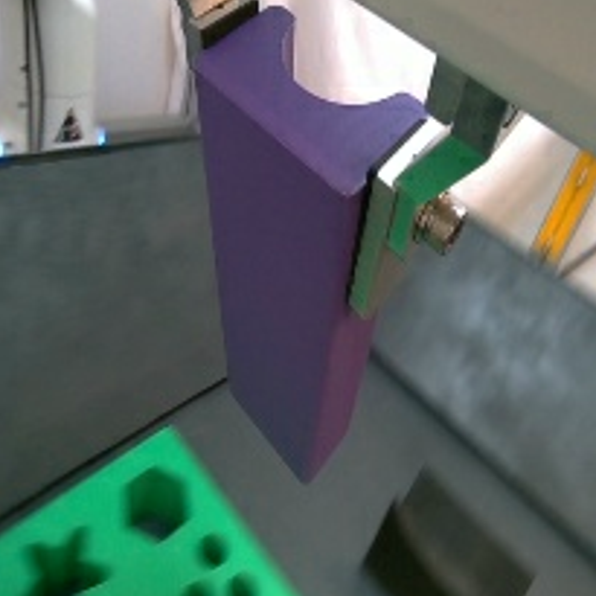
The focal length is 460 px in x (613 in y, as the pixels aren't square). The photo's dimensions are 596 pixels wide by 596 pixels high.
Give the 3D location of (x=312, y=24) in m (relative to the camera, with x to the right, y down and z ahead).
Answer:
(0.026, -0.376, 0.837)

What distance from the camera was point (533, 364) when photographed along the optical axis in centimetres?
58.7

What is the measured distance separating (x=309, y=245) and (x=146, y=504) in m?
0.316

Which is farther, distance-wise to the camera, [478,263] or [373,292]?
[478,263]

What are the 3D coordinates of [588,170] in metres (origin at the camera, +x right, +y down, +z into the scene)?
(0.384, -0.127, 0.627)

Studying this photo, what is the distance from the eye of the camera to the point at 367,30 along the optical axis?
0.778m

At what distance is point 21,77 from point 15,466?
355mm

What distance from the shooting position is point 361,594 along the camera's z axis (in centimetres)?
40.7

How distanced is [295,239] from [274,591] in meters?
0.263

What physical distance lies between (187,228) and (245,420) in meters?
0.171

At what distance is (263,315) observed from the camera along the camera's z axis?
168 mm

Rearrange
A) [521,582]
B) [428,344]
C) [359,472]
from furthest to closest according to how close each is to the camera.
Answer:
1. [428,344]
2. [359,472]
3. [521,582]

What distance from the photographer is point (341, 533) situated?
442mm

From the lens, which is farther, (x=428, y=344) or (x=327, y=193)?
(x=428, y=344)

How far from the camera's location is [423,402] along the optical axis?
0.609m

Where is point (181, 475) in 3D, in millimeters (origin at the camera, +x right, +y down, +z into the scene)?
(-95, 109, 366)

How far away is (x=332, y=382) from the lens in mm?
168

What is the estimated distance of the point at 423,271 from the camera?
2.153 ft

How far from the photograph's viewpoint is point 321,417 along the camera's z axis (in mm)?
179

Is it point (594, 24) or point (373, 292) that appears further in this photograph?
point (373, 292)

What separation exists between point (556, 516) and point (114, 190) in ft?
1.815

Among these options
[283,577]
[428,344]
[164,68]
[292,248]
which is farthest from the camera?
[164,68]
